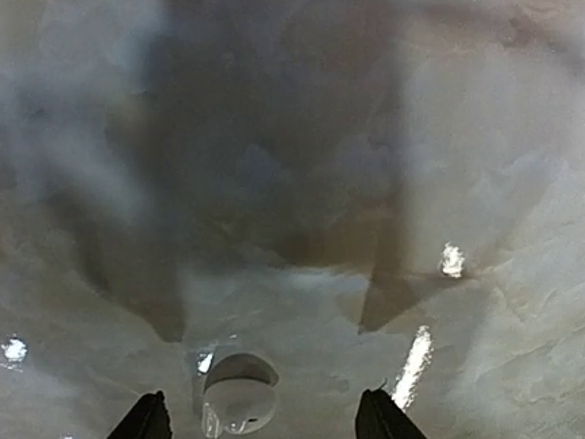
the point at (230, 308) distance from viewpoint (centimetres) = 10.3
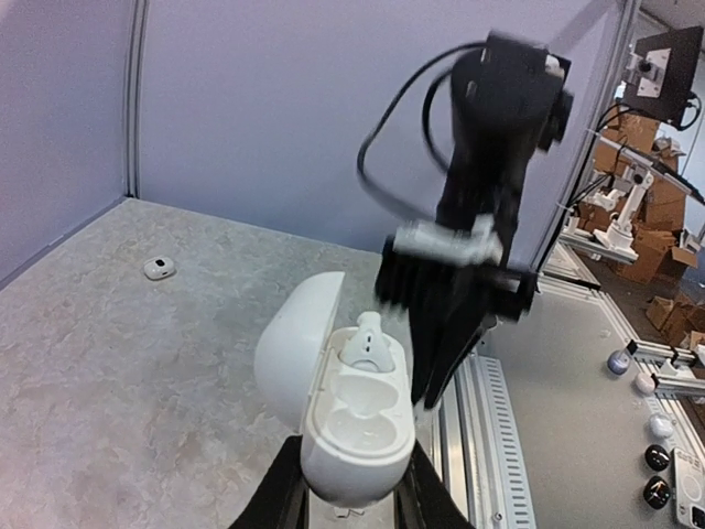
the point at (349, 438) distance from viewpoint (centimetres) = 7.0
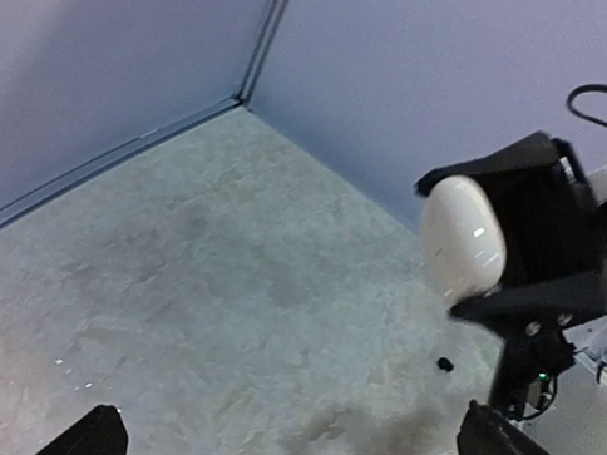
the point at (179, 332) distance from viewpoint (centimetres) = 50.3
